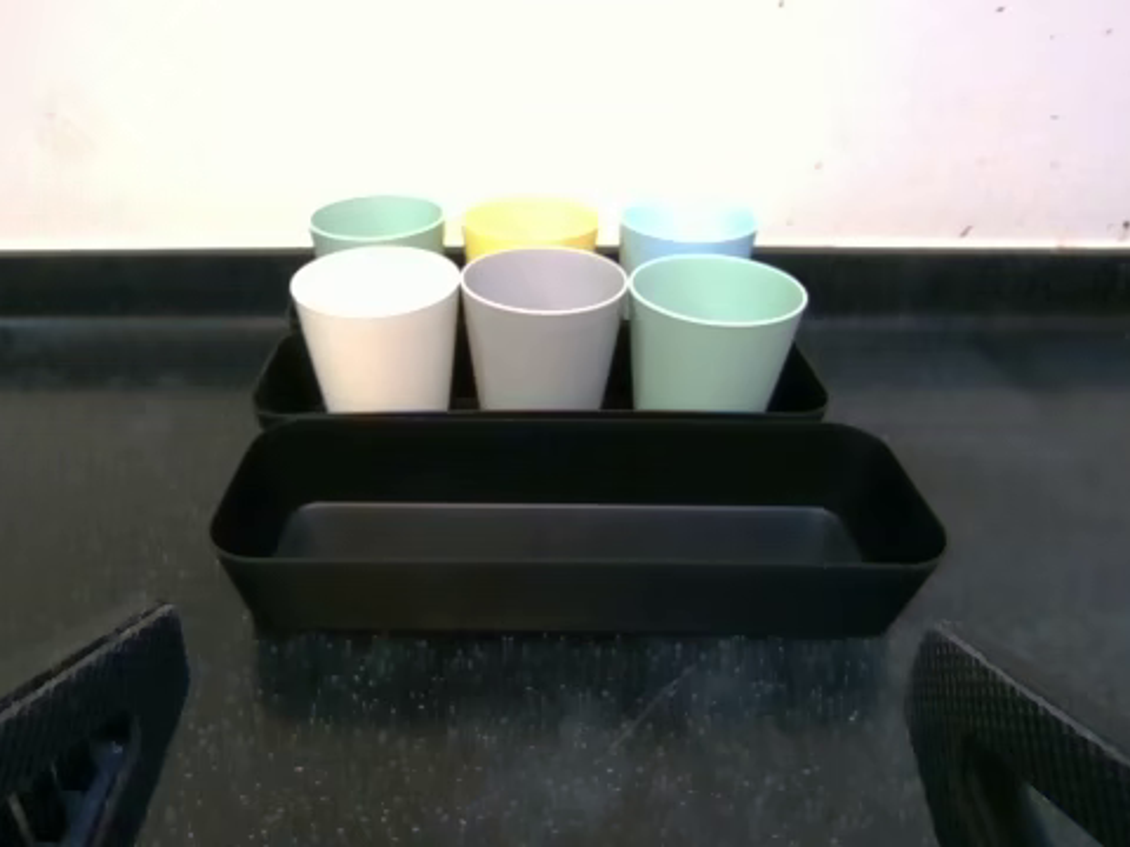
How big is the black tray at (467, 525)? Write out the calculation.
True size ~ 27.4 cm
Edge pixels: (215, 520), (942, 530)
Apparent size = sqrt((942 - 215)**2 + (530 - 520)**2) = 727 px
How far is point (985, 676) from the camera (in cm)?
8.4
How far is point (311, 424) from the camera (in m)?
0.331
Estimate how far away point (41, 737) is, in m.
0.070
